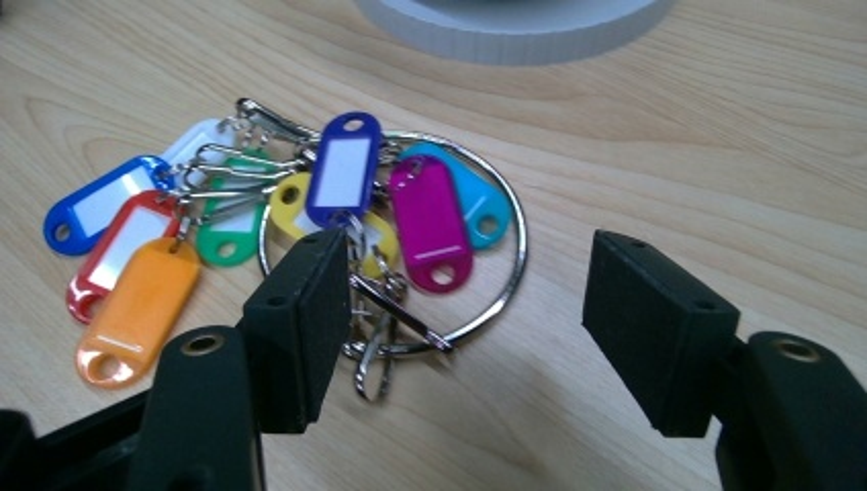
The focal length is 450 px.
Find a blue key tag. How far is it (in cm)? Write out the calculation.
Pixel: (80, 217)
Edge pixels: (50, 243), (161, 160)
Size in the image = √((161 - 50)² + (243 - 160)²) = 139 px
Real size ≈ 4.7 cm
Depth = focal length · real size / size in the image = 450 · 4.7 / 139 = 15.2 cm
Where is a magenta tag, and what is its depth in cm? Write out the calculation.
Pixel: (428, 219)
Edge pixels: (411, 159), (447, 291)
Size in the image = √((447 - 411)² + (291 - 159)²) = 137 px
Real size ≈ 4.6 cm
Depth = focal length · real size / size in the image = 450 · 4.6 / 137 = 15.1 cm
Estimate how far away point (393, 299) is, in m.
0.131
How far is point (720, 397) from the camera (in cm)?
6.9
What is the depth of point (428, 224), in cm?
14.1
